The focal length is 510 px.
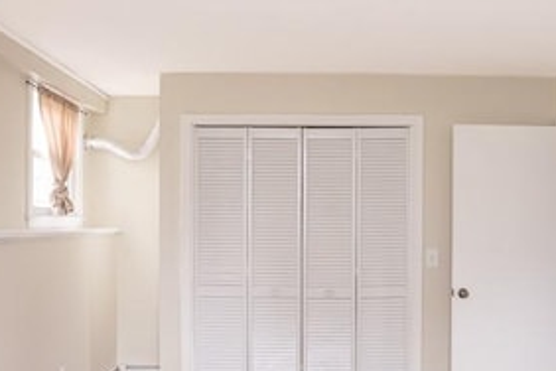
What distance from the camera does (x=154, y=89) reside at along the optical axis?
4.10 meters

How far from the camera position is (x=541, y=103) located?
3609 millimetres

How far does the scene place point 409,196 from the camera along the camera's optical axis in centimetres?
356

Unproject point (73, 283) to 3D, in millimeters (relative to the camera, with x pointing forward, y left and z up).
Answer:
(3462, 1387, -677)

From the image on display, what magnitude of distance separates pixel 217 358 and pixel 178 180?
1.28 metres

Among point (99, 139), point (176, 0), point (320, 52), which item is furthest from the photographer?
point (99, 139)

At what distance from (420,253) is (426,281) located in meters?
0.20

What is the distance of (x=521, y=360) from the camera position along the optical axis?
10.8ft

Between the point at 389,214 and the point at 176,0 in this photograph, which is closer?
the point at 176,0

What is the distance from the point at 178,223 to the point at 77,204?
96cm

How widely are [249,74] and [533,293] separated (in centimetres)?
242

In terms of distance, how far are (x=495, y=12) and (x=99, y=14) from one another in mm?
1930

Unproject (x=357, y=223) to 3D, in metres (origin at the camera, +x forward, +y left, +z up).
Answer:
(3.56, -0.56, -0.28)

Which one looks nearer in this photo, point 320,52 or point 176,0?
point 176,0

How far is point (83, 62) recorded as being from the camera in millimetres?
3401

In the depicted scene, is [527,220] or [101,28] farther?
[527,220]

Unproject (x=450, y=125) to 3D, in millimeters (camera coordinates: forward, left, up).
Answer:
(3583, -1202, 402)

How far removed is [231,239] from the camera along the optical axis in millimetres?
3578

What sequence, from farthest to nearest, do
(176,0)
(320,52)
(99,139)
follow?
(99,139) → (320,52) → (176,0)

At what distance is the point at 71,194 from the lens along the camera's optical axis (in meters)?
3.93

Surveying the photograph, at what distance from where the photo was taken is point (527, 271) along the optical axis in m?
3.32

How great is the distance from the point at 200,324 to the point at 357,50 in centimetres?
210

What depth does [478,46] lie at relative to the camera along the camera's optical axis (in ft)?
9.88
